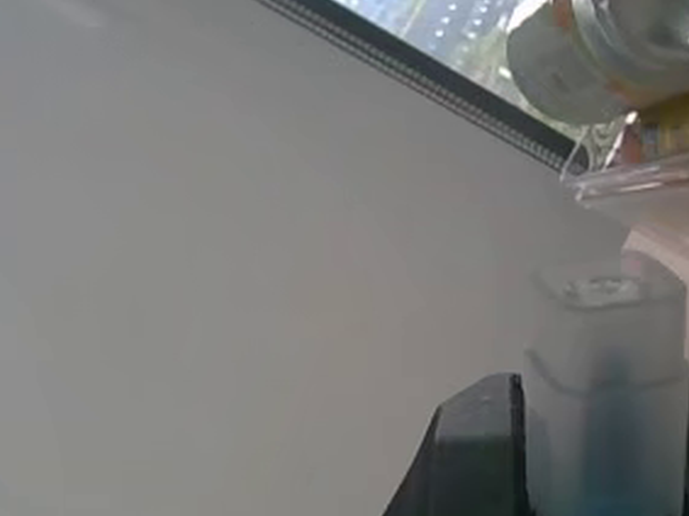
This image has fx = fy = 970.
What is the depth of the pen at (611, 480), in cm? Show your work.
True span ≈ 1.1 cm
Edges: (527, 480), (682, 480)
Apparent span = 682 − 527 = 155 px
Distance = focal length × true span ÷ apparent span = 970 × 1.1 ÷ 155 = 6.9 cm
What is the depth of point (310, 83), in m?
0.562
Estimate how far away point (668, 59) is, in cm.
29.2
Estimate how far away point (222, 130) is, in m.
0.557
